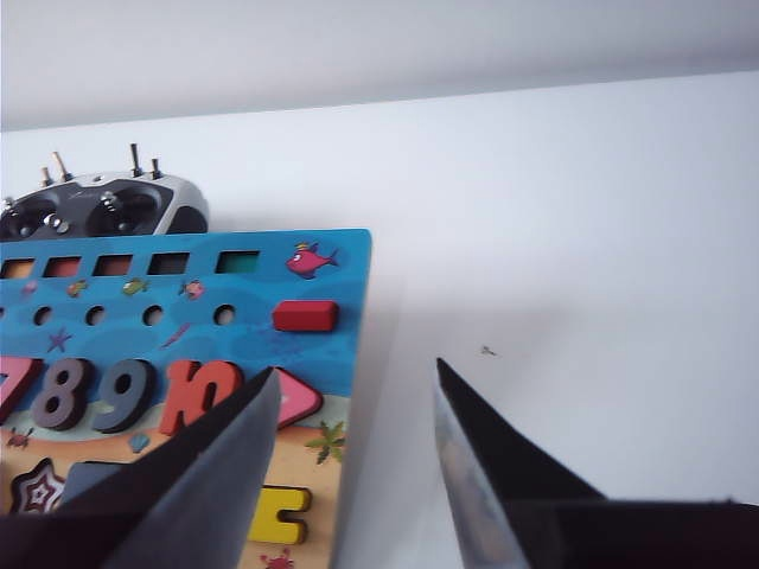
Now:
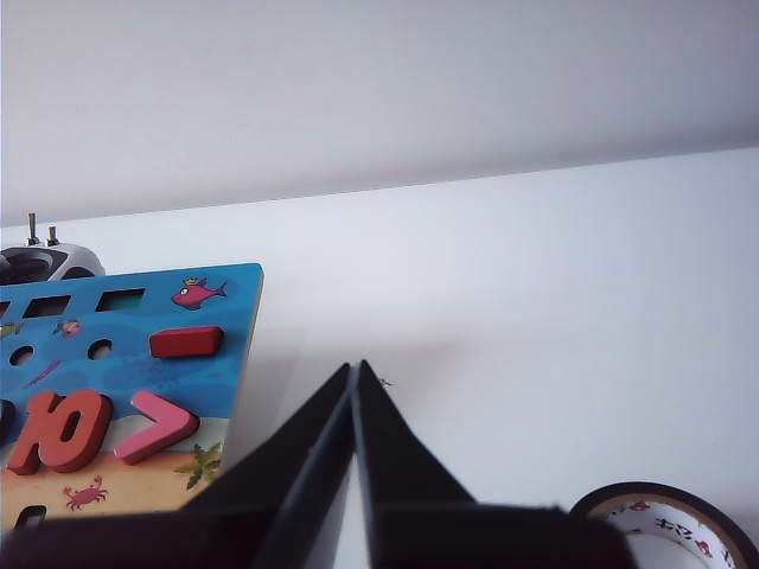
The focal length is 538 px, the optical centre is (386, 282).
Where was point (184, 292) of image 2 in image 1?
[297, 258]
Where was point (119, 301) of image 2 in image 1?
[235, 261]
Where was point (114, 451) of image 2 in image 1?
hidden
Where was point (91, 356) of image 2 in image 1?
[217, 320]
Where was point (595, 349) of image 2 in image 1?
[719, 332]
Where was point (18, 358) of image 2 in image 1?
[149, 317]
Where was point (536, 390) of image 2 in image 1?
[650, 377]
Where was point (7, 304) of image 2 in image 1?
[130, 257]
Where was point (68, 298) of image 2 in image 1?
[187, 255]
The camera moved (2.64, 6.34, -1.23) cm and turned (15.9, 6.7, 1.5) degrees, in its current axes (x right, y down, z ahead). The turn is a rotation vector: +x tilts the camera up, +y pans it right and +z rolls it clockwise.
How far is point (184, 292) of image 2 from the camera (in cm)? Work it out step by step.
In image 1: (297, 258)
Lens distortion: small
Corrected for the turn = (297, 258) rotated by (-15.9, -6.7, -1.5) degrees = (228, 415)
Disparity in y = 415 - 292 = 123 px
Pixels from centre = 415 - 282 = 133 px
Depth = (focal length · move down - pixels from centre · move ahead) / disparity = (538 · 6.34 - 133 · (-1.23)) / 123 = (3410.92 - (-163.59)) / 123 = 3574.51 / 123 = 29.1 cm
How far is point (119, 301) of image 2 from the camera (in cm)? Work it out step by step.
In image 1: (235, 261)
Lens distortion: small
Corrected for the turn = (235, 261) rotated by (-15.9, -6.7, -1.5) degrees = (160, 421)
Disparity in y = 421 - 301 = 120 px
Pixels from centre = 421 - 282 = 139 px
Depth = (focal length · move down - pixels from centre · move ahead) / disparity = (538 · 6.34 - 139 · (-1.23)) / 120 = (3410.92 - (-170.97)) / 120 = 3581.89 / 120 = 29.8 cm
